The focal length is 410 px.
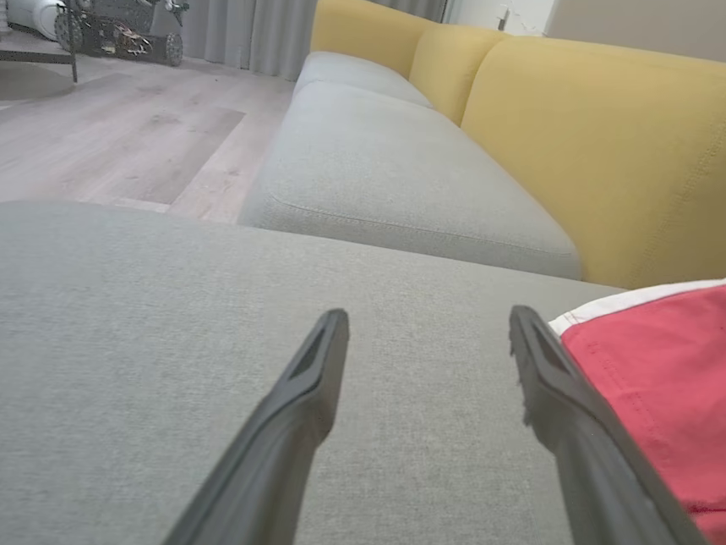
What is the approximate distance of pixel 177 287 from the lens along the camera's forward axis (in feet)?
1.032

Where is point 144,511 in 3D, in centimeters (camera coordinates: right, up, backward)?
(-9.1, -10.0, -18.1)

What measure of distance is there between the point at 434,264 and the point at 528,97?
846 mm

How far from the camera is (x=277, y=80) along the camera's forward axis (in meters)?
3.350

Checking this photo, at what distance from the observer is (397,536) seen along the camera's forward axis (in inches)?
7.18

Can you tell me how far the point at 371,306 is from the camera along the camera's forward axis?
328 mm

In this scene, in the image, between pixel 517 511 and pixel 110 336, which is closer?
pixel 517 511

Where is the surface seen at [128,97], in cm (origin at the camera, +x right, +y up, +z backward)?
(-106.6, 80.3, -206.4)

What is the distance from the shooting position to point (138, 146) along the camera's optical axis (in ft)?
5.139

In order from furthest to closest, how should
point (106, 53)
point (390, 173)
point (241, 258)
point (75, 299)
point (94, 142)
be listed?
point (106, 53)
point (94, 142)
point (390, 173)
point (241, 258)
point (75, 299)

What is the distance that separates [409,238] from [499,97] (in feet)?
2.862

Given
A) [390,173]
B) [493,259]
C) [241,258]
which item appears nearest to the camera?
[241,258]

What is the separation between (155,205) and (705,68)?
127.8 cm

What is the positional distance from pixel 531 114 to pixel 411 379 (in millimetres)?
968

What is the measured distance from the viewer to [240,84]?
2909 mm

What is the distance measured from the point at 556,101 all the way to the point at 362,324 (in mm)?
868

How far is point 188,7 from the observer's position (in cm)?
293.1

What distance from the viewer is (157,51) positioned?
9.377ft

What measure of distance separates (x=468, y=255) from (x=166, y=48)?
3016 millimetres

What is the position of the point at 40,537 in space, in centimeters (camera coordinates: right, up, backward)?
(-12.4, -10.3, -16.8)

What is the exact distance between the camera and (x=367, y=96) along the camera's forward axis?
1277 millimetres

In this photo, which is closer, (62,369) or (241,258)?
(62,369)

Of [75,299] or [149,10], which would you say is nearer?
[75,299]
